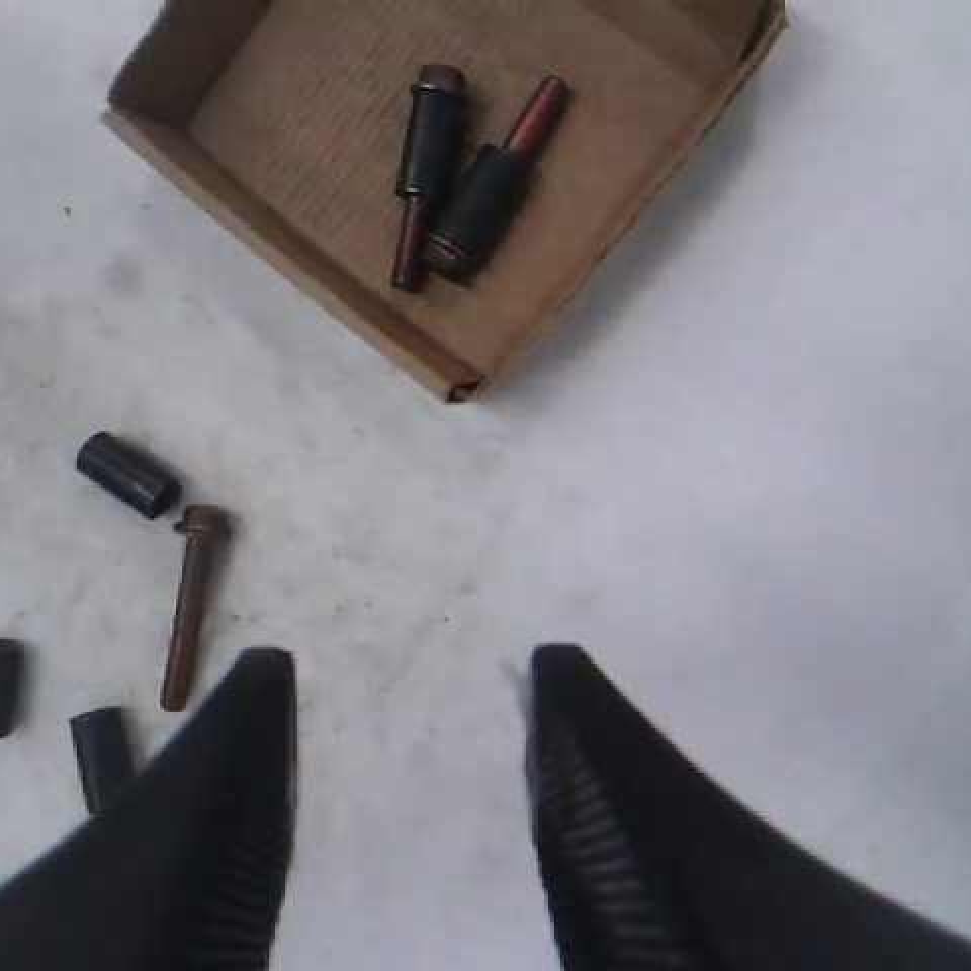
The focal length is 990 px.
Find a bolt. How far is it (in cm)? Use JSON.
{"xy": [193, 603], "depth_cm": 34.9}
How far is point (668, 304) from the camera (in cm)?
32.6
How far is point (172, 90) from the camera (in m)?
0.345
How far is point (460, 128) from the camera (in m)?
0.335
